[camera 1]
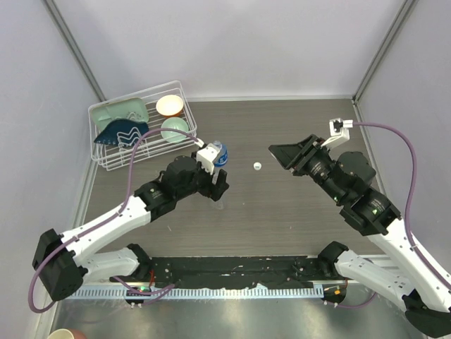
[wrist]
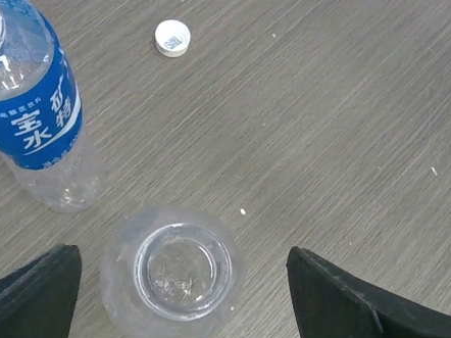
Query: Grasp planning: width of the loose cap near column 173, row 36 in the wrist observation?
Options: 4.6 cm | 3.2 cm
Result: 3.2 cm
